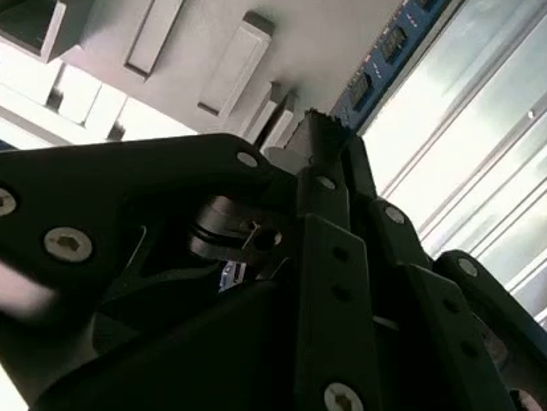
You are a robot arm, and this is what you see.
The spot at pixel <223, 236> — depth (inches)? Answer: 4 inches from the camera.
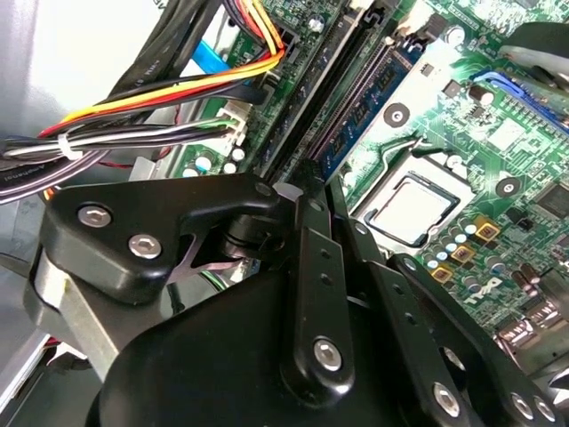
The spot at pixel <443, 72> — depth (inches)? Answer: 6 inches from the camera.
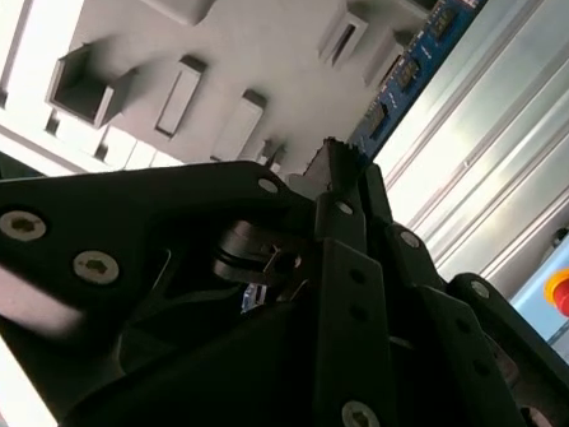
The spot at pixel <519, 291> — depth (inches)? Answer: 15 inches from the camera.
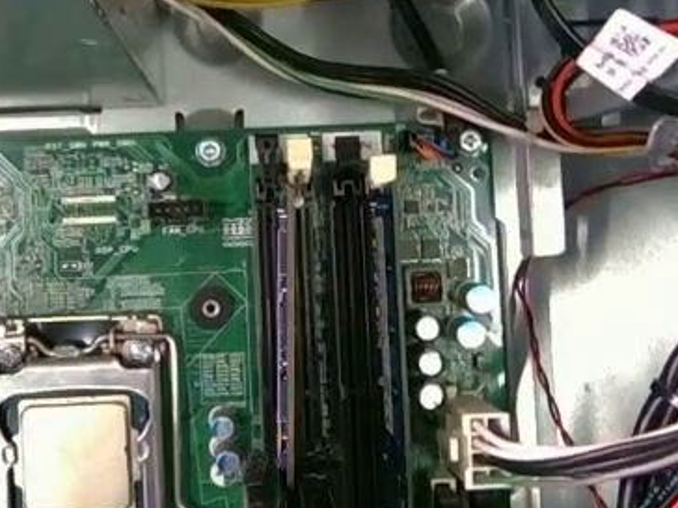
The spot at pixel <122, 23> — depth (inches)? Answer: 5 inches from the camera.
